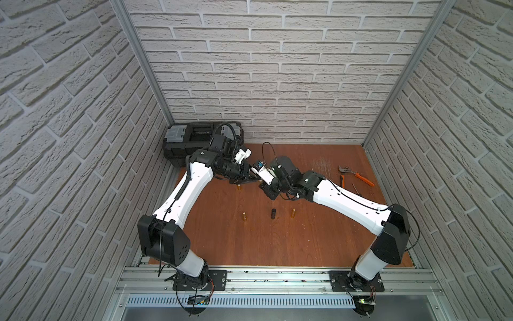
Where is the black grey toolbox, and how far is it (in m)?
(192, 136), 1.026 m
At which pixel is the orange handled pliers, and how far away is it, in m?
(343, 171), 1.092 m
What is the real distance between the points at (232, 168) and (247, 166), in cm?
5.9
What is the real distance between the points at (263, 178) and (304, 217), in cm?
37.5
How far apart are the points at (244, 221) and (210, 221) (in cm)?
16.0
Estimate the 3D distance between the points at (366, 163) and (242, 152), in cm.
80.2
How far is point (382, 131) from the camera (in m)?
1.105
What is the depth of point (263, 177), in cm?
68.7
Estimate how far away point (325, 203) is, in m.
0.529
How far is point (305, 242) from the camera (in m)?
0.856
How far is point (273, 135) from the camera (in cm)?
122.7
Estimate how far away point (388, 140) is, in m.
1.056
